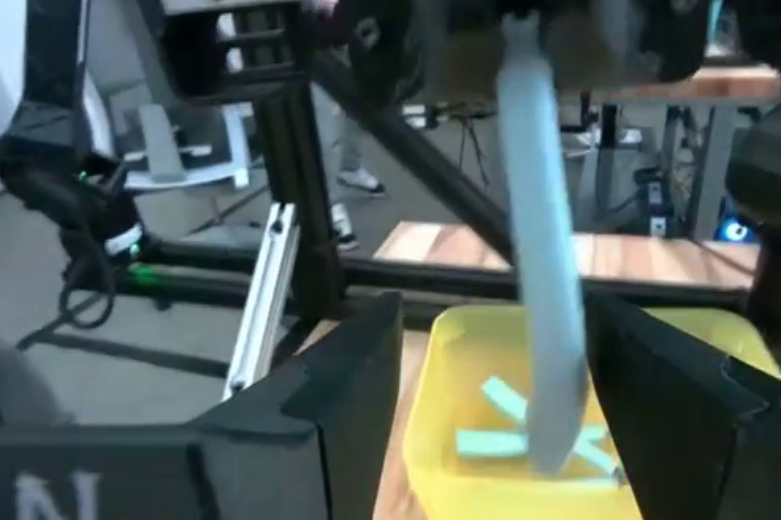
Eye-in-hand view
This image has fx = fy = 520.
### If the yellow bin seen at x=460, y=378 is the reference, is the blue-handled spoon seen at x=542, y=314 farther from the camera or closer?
closer

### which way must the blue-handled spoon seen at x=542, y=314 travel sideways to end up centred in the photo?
left

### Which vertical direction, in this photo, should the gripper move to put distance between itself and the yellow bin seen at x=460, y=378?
up

